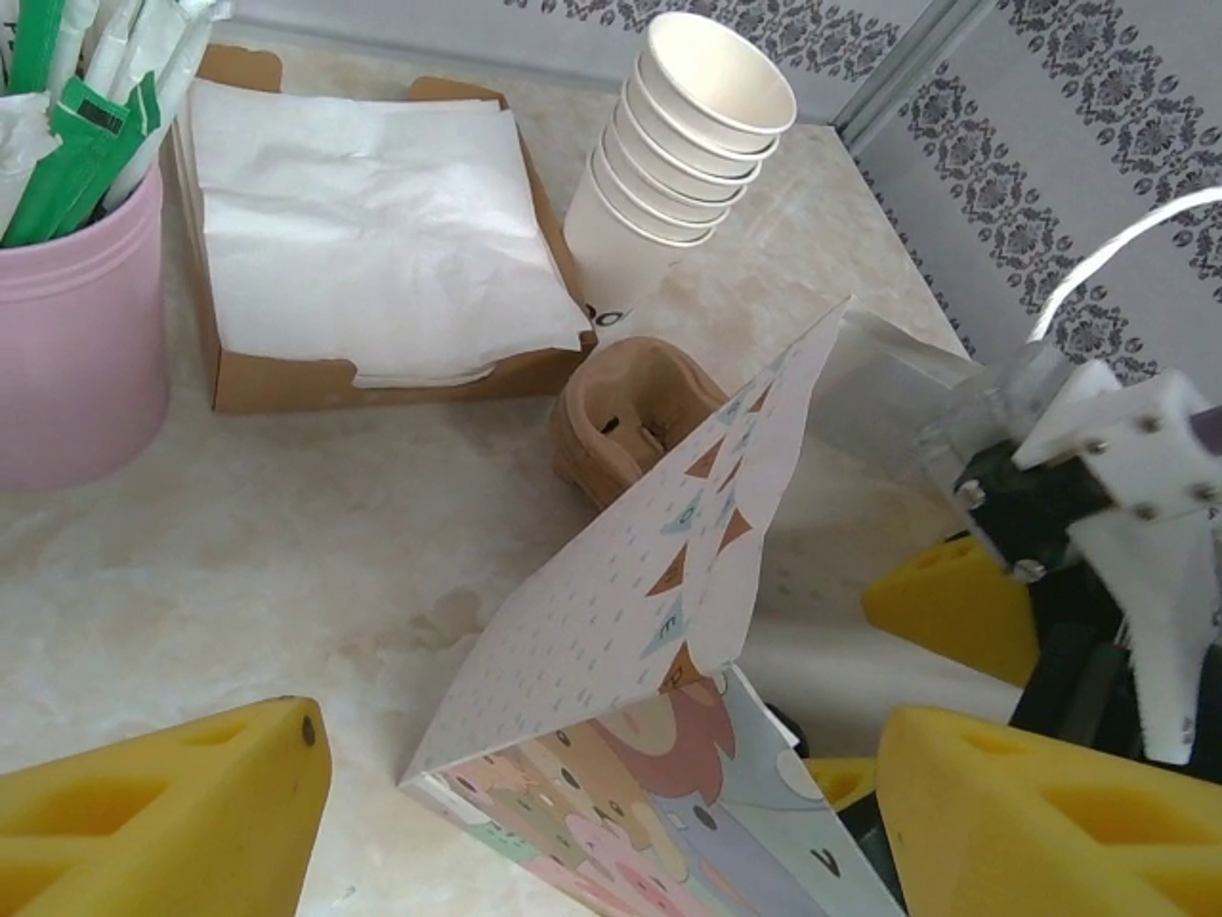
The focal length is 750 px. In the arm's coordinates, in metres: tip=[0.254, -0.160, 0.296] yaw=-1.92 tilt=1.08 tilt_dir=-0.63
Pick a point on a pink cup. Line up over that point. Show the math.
Pink cup: pixel (77, 325)
Where the gripper would land: (289, 871)
Error right in the picture ≈ -0.119 m
Error up in the picture ≈ 0.157 m
Picture right, in the arm's axes = (cos(yaw), sin(yaw)) = (cos(-1.92), sin(-1.92)) = (-0.342, -0.940)
Picture up, in the arm's axes = (-sin(yaw), cos(yaw)) = (0.940, -0.342)
Move = error right × picture right + error up × picture up = -0.119 × (-0.342, -0.940) + 0.157 × (0.940, -0.342) = (0.188, 0.058) m
Target = tip + move = (0.254, -0.160) + (0.188, 0.058) = (0.442, -0.102) m
Distance to move = √(0.188² + 0.058²) = 0.197 m
Already lined up (within 0.02 m)? 0.197 ≥ 0.02, so no
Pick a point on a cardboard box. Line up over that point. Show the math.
Cardboard box: pixel (251, 383)
Where the gripper would land: (289, 871)
Error right in the picture ≈ -0.066 m
Error up in the picture ≈ 0.206 m
Picture right, in the arm's axes = (cos(yaw), sin(yaw)) = (cos(-1.92), sin(-1.92)) = (-0.342, -0.940)
Picture up, in the arm's axes = (-sin(yaw), cos(yaw)) = (0.940, -0.342)
Move = error right × picture right + error up × picture up = -0.066 × (-0.342, -0.940) + 0.206 × (0.940, -0.342) = (0.216, -0.008) m
Target = tip + move = (0.254, -0.160) + (0.216, -0.008) = (0.470, -0.168) m
Distance to move = √(0.216² + (-0.008)²) = 0.216 m
Already lined up (within 0.02 m)? 0.216 ≥ 0.02, so no
